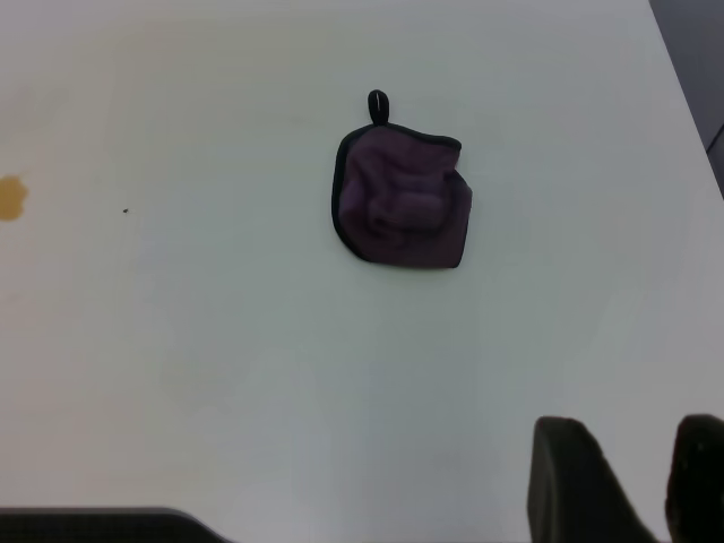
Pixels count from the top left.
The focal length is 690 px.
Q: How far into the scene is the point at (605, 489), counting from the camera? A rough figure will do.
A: 10 cm.
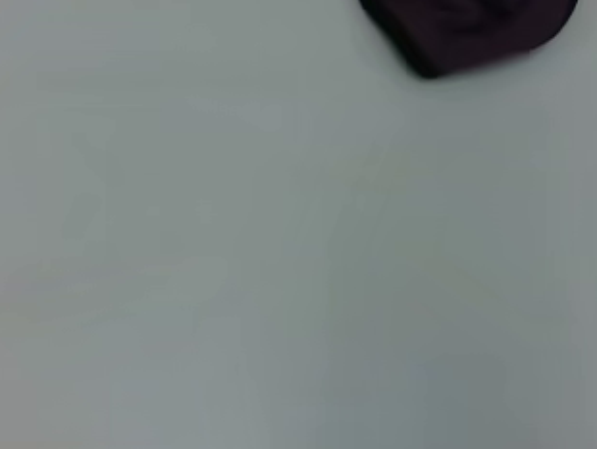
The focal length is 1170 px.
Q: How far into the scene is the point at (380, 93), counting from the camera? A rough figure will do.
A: 55 cm.
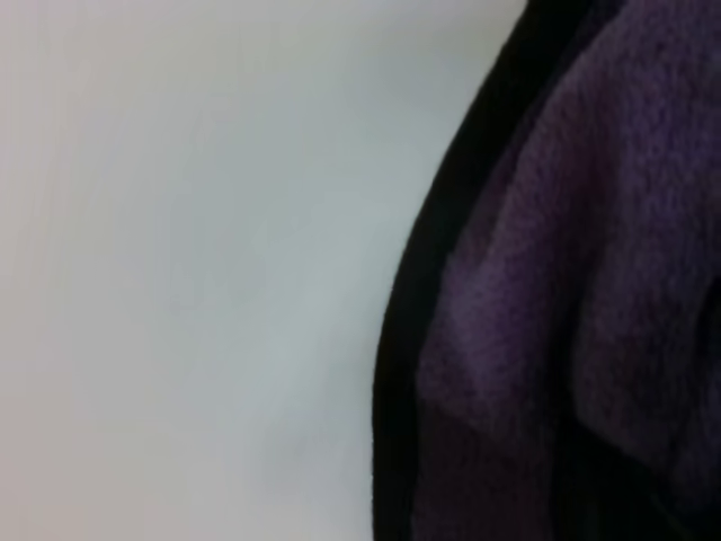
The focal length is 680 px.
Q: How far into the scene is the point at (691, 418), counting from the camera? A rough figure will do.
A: 10 cm.
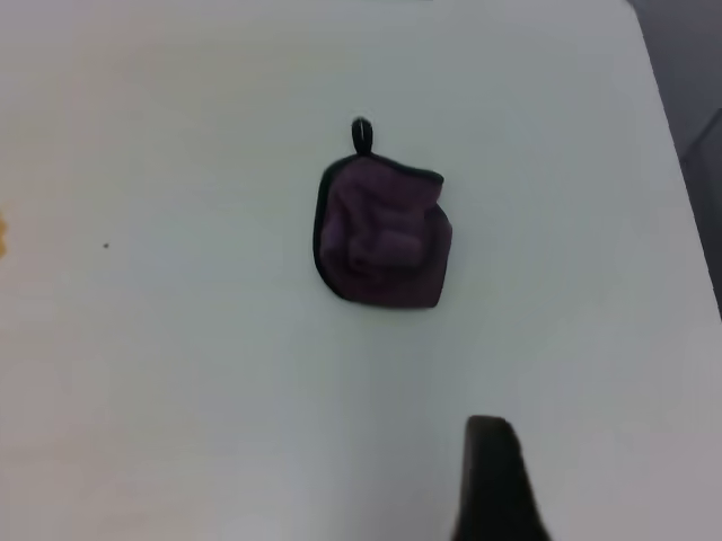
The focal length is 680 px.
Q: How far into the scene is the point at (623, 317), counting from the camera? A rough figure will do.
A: 57 cm.
